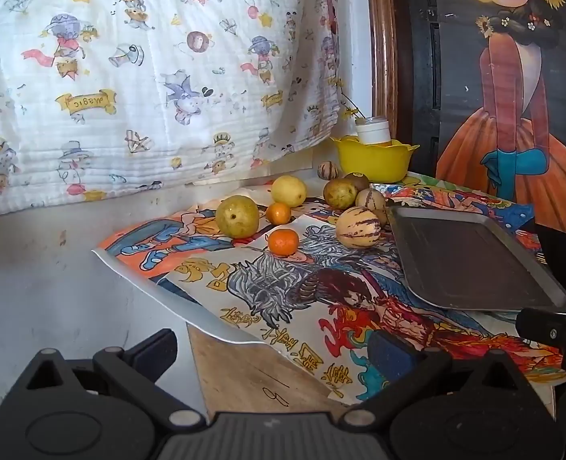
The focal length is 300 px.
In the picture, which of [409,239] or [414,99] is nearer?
[409,239]

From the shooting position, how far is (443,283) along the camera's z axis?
0.27m

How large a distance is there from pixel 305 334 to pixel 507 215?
0.48m

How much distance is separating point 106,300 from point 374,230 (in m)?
0.37

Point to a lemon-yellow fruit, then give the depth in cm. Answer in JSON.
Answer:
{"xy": [289, 190], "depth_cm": 47.4}

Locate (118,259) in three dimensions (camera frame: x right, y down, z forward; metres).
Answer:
(-0.186, 0.030, 0.301)

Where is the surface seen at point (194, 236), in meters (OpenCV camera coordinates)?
(-0.110, 0.007, 0.362)

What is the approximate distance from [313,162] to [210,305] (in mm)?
579

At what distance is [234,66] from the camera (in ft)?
1.28

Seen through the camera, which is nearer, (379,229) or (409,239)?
(379,229)

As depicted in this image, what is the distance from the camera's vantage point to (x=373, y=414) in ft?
0.19

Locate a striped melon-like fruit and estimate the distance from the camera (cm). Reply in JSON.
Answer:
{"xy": [358, 226], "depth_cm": 32.5}

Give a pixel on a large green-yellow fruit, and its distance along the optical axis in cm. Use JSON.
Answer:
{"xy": [236, 216], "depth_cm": 33.9}

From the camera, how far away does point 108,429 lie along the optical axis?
43 mm

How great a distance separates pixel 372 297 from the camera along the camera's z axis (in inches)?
9.28

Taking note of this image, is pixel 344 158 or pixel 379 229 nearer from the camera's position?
pixel 379 229

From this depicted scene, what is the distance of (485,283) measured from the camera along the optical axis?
0.27 metres

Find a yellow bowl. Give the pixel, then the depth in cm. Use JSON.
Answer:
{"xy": [374, 159], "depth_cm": 64.0}

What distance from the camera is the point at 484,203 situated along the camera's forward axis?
47.2 centimetres

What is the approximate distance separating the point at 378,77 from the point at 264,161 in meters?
0.49

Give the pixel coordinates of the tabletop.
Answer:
[238, 374]

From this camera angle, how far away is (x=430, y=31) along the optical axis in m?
0.77
